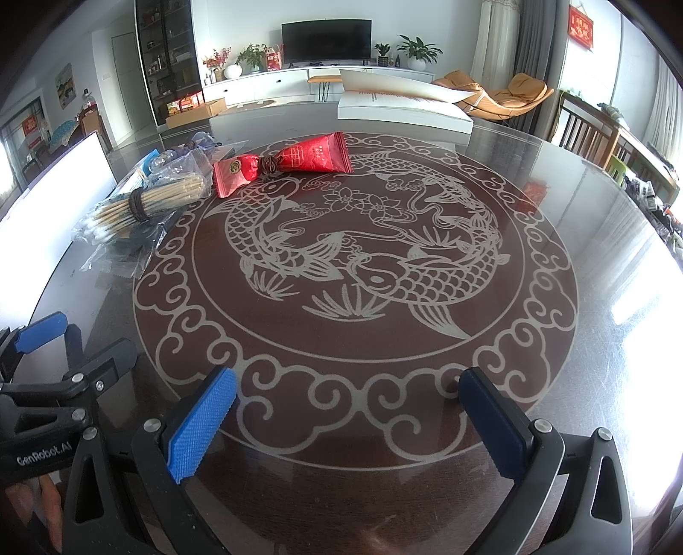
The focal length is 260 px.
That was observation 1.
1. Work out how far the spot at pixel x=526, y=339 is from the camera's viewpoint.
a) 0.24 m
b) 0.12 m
b
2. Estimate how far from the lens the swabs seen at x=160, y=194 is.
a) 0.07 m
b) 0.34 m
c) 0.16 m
c
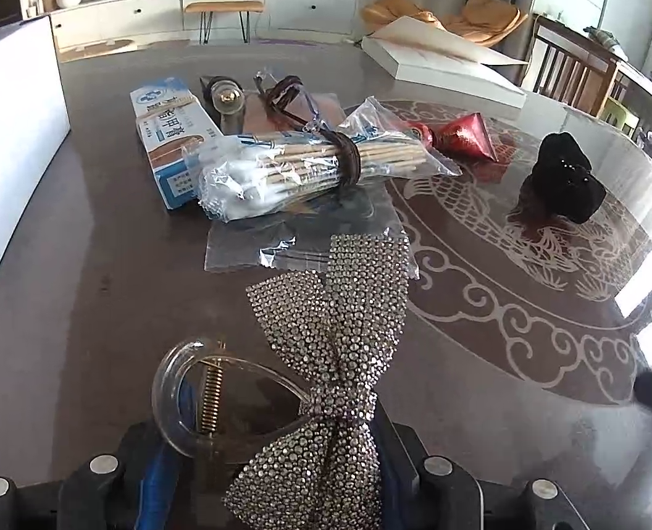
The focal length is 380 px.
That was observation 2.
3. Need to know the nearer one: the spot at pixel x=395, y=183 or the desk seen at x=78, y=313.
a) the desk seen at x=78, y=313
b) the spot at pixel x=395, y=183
a
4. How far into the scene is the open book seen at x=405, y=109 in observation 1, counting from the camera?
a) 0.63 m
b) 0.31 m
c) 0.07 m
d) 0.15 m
b
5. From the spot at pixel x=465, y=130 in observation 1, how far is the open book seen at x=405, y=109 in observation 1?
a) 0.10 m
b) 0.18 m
a
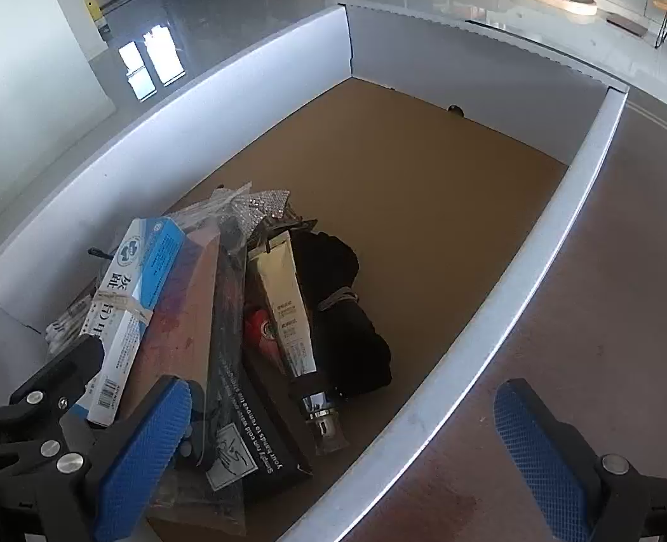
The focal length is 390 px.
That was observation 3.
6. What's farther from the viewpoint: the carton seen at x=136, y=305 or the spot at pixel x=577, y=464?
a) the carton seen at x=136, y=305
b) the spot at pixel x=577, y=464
a
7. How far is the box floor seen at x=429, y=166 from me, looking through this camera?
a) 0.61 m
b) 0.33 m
b
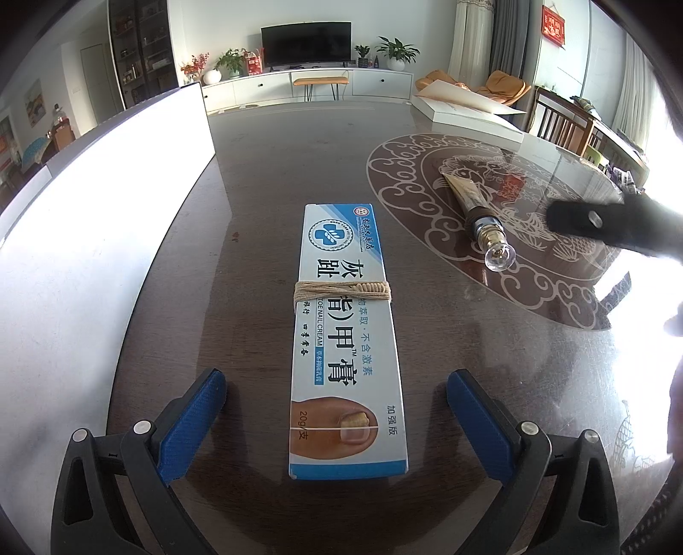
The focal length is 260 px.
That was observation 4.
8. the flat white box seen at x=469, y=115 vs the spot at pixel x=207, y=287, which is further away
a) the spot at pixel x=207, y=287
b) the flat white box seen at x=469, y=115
b
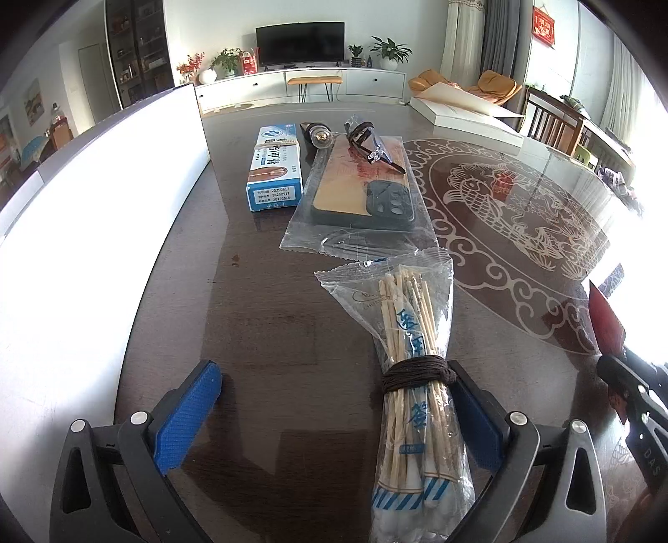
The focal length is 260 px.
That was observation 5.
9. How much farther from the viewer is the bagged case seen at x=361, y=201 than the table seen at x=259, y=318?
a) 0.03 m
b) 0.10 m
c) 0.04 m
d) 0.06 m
c
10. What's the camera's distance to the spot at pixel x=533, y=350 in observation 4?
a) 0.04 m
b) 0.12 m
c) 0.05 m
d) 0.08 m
b
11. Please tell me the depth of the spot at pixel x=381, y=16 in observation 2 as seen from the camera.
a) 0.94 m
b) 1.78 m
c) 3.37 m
b
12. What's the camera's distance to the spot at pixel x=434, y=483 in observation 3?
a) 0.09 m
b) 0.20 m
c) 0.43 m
b
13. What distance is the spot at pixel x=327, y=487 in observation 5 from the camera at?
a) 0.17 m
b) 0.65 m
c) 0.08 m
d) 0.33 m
c
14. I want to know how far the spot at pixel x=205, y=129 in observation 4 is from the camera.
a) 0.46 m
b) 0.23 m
b
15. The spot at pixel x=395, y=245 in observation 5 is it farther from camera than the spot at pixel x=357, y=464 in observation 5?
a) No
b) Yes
b
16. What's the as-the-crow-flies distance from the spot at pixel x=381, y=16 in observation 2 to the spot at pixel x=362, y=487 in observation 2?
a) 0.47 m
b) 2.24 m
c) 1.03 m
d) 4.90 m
b
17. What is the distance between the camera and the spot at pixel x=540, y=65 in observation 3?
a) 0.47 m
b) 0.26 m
b
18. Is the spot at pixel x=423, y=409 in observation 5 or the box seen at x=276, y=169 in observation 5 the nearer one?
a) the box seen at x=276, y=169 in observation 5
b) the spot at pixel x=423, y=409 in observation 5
b
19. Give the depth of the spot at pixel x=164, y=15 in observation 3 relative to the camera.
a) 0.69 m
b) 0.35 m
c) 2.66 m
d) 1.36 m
c
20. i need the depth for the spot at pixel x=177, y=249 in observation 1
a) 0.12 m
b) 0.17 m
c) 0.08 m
b
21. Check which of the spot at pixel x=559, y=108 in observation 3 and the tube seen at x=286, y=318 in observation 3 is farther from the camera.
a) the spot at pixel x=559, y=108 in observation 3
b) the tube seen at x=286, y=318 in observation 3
a
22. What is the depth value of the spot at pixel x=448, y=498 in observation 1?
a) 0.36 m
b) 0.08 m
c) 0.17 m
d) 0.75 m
b
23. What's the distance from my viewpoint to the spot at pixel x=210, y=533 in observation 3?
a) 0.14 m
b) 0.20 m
b
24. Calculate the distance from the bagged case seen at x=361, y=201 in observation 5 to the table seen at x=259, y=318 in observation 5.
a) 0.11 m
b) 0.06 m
a
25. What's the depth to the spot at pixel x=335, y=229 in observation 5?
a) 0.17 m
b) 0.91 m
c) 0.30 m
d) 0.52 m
a
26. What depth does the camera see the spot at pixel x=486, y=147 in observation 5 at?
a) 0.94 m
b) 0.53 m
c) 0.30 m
c
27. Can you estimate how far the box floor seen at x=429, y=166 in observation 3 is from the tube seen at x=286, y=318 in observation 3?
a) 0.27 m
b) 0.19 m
b
